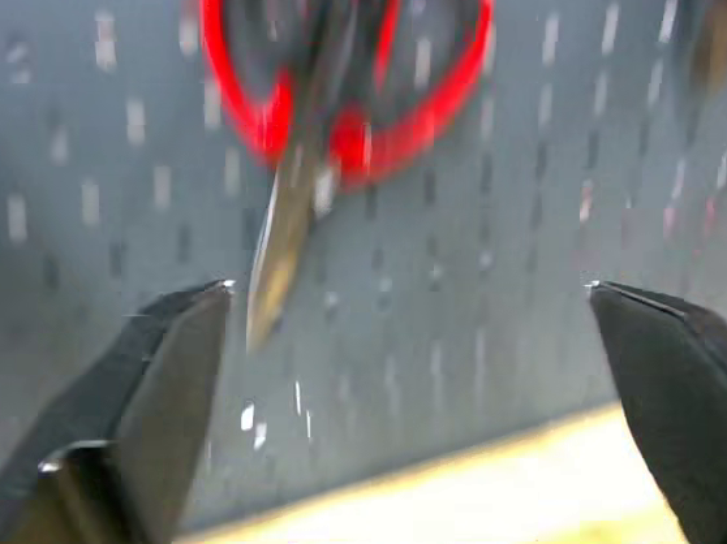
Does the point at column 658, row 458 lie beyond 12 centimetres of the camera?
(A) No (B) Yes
(A) No
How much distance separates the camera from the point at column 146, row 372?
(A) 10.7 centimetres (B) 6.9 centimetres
(B) 6.9 centimetres
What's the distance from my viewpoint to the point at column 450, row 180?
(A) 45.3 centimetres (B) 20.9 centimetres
(B) 20.9 centimetres
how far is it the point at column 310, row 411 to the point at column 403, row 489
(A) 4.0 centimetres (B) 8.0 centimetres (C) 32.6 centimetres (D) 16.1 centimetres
(B) 8.0 centimetres
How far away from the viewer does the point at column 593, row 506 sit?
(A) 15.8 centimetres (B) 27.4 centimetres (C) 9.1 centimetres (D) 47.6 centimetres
(B) 27.4 centimetres
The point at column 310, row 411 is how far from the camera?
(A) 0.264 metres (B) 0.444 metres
(A) 0.264 metres
